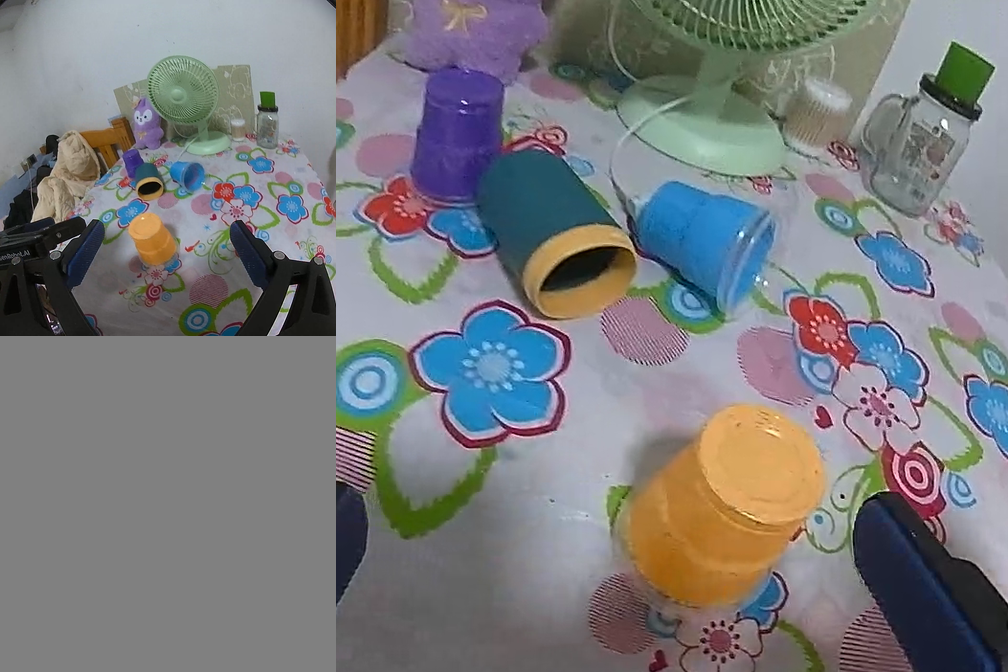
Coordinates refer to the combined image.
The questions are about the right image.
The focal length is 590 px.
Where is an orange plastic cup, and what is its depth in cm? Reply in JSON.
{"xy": [724, 528], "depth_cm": 19.9}
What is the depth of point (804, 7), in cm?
37.3
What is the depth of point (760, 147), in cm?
53.3
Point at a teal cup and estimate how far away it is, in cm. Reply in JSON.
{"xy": [555, 247], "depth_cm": 30.8}
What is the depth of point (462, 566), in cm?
23.2
